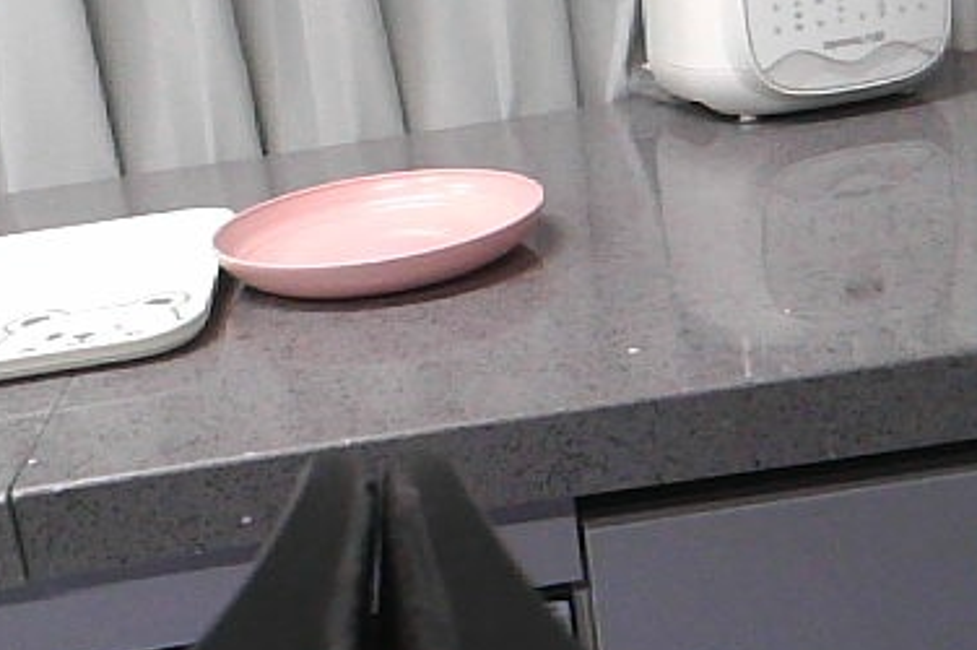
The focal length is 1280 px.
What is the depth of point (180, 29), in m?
1.123
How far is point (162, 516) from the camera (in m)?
0.523
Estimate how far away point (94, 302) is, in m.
0.744
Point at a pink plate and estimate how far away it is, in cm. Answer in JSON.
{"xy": [391, 230], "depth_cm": 79.8}
